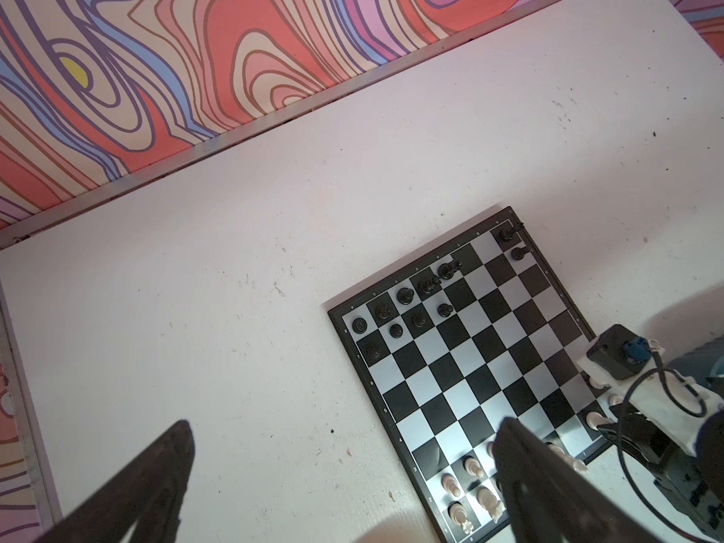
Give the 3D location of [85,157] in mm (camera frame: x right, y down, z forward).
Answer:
(-352, -136, 360)

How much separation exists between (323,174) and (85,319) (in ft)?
1.145

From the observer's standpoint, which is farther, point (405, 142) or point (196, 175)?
point (405, 142)

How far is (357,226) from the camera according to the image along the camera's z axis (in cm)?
41.5

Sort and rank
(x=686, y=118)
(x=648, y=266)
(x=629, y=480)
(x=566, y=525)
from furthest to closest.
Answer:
(x=686, y=118) > (x=648, y=266) > (x=629, y=480) > (x=566, y=525)

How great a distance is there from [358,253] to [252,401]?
21.5 cm

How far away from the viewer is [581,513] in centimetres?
6.5

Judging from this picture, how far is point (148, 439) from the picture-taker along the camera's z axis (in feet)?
1.104

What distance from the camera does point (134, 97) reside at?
0.333m

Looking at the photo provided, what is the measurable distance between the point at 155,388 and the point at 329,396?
0.207 meters

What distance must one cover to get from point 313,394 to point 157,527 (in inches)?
11.63

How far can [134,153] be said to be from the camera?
1.282 ft

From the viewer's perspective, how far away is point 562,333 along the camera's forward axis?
0.396 m

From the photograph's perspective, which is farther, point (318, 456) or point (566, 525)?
point (318, 456)

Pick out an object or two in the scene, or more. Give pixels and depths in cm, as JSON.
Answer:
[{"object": "table", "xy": [342, 426], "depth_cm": 36.2}]

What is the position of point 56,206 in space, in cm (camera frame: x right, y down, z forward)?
(-42.0, -8.4, 38.7)

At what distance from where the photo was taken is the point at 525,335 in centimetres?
39.0

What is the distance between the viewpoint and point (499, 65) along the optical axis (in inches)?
19.49
